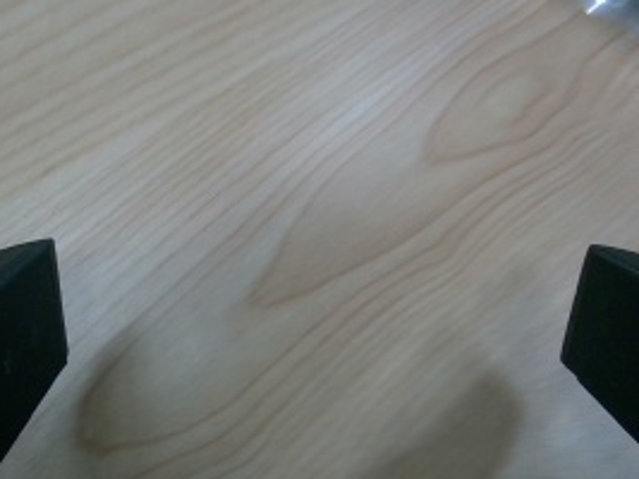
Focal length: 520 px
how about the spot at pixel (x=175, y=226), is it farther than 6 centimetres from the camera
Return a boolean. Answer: True
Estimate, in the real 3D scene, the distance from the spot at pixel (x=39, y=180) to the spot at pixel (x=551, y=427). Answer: 12.4 centimetres.
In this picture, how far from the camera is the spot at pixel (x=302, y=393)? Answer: 10.4 centimetres.
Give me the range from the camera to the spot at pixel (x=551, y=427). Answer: 10.7 centimetres.
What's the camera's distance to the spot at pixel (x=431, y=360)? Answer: 11.0 centimetres.
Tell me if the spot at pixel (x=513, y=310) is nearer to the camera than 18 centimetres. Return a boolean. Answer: True
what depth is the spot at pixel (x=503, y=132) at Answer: 13.7 centimetres.
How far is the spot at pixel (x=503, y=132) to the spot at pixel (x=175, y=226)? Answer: 8.5 centimetres.
